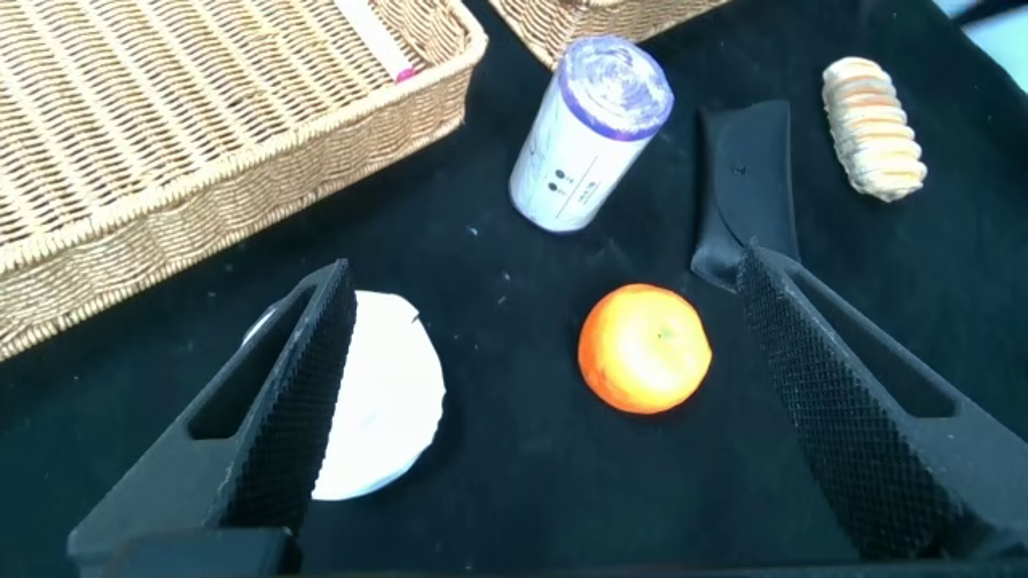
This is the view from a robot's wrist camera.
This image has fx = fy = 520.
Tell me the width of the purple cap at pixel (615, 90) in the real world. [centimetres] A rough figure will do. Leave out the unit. 6
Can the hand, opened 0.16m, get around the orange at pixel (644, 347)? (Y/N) Y
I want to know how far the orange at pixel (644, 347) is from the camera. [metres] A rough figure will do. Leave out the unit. 0.28
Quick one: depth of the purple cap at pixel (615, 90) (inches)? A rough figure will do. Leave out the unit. 10
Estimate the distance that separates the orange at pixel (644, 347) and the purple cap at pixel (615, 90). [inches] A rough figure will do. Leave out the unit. 5
